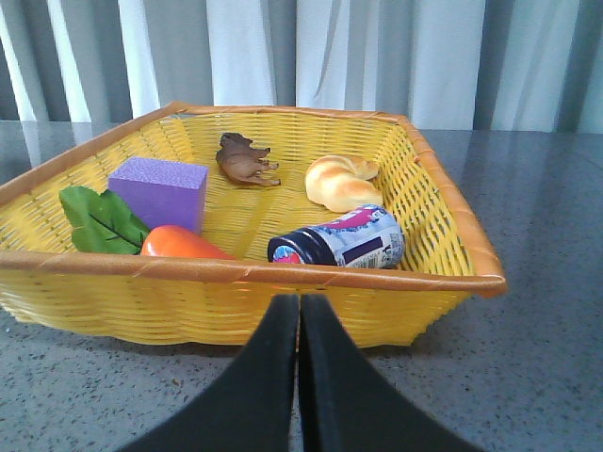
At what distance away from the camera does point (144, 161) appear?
1.164 feet

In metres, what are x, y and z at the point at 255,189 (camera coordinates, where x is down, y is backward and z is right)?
(-0.026, -0.480, -0.044)

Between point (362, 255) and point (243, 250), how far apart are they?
109 millimetres

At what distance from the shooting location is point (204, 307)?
0.764 feet

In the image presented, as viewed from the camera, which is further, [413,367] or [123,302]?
[413,367]

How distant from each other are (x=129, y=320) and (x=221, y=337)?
0.049 metres

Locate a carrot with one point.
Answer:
(183, 244)

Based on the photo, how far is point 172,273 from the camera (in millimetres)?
212

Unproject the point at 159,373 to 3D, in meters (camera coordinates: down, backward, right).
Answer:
(0.086, -0.255, -0.076)

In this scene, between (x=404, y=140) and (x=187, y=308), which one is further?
(x=404, y=140)

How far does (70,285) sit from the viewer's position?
0.225 metres

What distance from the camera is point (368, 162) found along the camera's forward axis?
0.496 meters

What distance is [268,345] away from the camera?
0.283 ft

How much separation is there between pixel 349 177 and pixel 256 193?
10.1 cm

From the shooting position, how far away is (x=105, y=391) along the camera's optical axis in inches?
9.57

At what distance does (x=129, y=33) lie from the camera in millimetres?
704

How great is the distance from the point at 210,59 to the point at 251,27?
0.299ft

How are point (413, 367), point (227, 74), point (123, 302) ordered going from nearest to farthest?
1. point (123, 302)
2. point (413, 367)
3. point (227, 74)

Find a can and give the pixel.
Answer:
[341,242]
